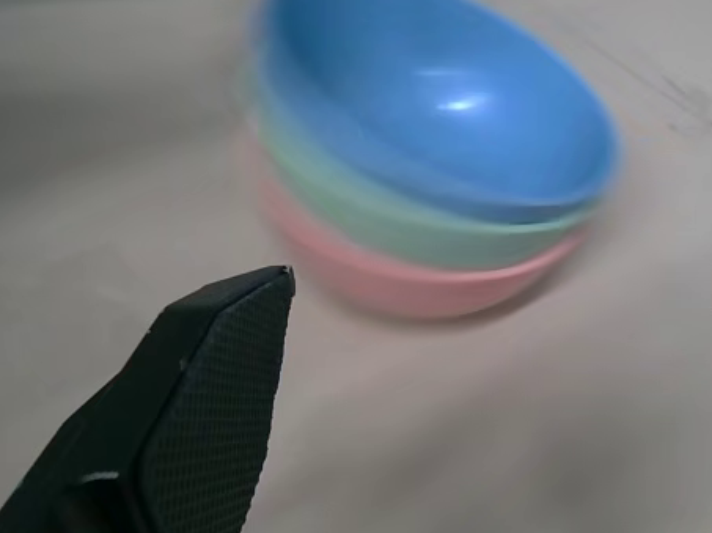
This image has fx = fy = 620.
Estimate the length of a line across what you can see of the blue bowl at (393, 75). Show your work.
Real size ≈ 13.9 cm
Endpoints: (263, 10), (607, 182)
Size in pixels = √((607 - 263)² + (182 - 10)²) = 385 px
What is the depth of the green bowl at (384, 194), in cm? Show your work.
Real size ≈ 9.8 cm
Endpoints: (268, 154), (544, 250)
Size in pixels = √((544 - 268)² + (250 - 154)²) = 292 px
Distance from the camera = focal length × real size / size in pixels = 620 × 9.8 / 292 = 20.8 cm
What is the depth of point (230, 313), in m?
0.076
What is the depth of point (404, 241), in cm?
19.8
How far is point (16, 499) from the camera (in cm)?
5.5
